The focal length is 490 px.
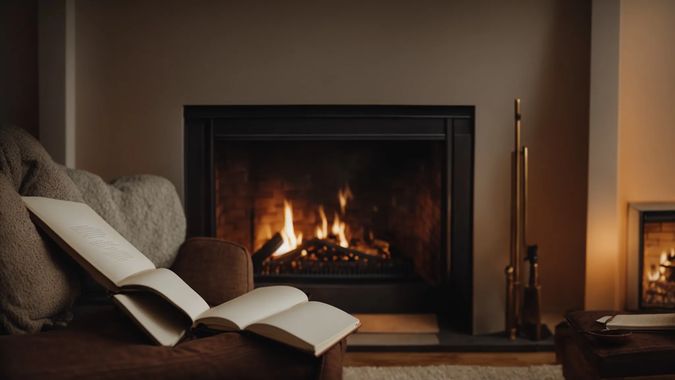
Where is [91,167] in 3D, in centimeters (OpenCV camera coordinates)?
(-111, -10, 219)

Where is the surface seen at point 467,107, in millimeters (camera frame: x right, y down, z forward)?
(584, -371, 2189)

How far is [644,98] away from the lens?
2.17 m

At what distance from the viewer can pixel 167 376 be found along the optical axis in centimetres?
97

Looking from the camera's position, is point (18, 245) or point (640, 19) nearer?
point (18, 245)

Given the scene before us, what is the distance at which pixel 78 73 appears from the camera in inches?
84.9

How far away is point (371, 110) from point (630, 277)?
1.37 meters

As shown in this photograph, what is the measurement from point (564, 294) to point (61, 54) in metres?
2.48

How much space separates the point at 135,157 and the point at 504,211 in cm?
167

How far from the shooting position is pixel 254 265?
2359 millimetres

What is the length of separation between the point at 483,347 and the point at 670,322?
0.79 m

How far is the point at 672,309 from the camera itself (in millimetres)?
2123

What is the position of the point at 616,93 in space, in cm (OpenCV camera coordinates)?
(120, -41, 209)

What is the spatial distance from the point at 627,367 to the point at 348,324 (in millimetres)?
767

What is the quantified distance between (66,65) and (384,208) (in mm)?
1596

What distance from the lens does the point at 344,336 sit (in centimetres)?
110

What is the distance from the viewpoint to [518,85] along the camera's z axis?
2160 mm

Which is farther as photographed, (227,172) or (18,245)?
(227,172)

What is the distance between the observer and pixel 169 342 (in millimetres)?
1080

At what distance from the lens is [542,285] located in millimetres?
2250

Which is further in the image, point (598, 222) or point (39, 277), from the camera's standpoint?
point (598, 222)
